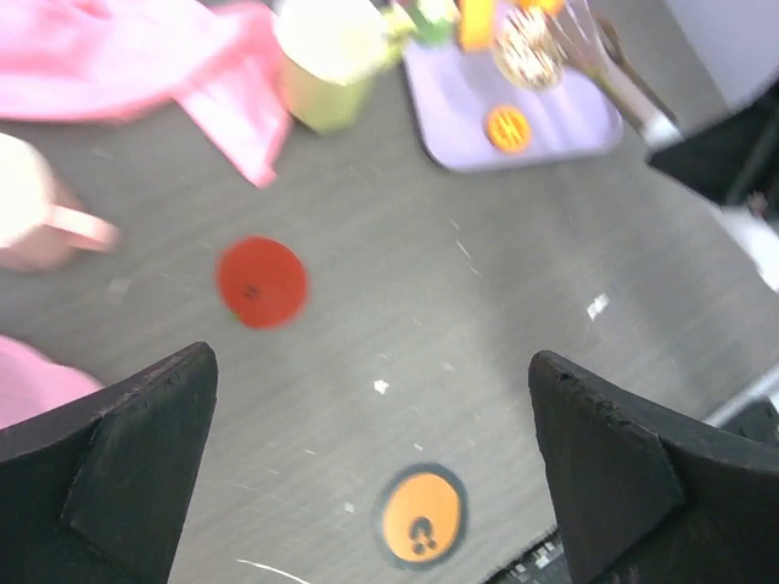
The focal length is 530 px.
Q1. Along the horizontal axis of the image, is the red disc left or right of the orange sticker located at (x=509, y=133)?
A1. left

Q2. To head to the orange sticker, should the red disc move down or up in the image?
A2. up

